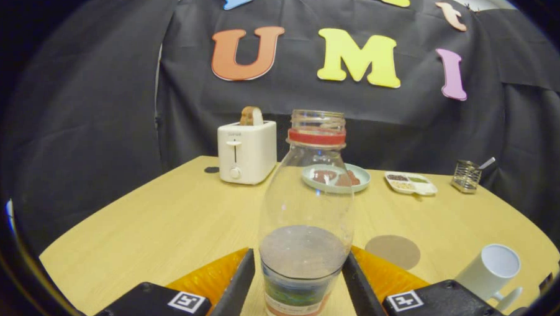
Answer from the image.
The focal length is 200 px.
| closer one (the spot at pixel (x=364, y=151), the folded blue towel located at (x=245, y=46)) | not found |
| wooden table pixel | (x=155, y=227) |
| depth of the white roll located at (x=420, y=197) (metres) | no white roll visible |
